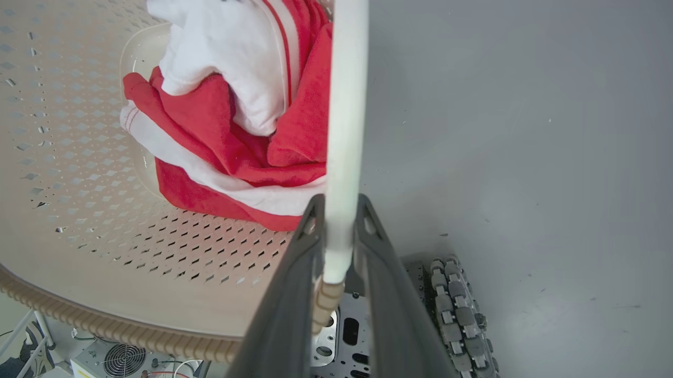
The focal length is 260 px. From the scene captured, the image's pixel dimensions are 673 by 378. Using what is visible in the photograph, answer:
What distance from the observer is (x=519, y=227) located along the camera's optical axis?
0.402 meters

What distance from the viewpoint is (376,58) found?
1.248ft

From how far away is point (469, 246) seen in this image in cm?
43.5

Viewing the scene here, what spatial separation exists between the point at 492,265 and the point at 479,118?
249mm

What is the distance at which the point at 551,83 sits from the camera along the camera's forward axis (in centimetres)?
33.1

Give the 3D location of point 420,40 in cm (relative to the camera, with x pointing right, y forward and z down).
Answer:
(12.0, 36.1, -20.6)

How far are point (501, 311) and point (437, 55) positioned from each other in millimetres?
449

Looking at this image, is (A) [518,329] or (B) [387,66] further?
(A) [518,329]

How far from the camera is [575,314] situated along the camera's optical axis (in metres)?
0.422

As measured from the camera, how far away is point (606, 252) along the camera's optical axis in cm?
37.7

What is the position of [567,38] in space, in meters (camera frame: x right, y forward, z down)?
(0.294, 0.314, -0.188)

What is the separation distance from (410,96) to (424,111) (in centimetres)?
2.9

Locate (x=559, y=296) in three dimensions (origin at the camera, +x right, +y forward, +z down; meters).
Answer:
(0.377, 0.421, 0.185)

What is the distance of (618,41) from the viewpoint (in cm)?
30.4

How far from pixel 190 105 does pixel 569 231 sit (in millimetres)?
518

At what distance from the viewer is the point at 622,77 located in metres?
0.313

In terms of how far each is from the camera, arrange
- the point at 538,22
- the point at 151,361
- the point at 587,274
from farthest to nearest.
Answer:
1. the point at 151,361
2. the point at 587,274
3. the point at 538,22

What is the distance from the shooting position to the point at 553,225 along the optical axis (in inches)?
15.24

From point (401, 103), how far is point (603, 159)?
286mm

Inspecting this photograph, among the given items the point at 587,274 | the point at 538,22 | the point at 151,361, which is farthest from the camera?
the point at 151,361

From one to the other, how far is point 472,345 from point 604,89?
14.69 inches

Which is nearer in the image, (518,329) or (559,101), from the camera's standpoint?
(559,101)

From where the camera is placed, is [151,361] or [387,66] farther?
[151,361]
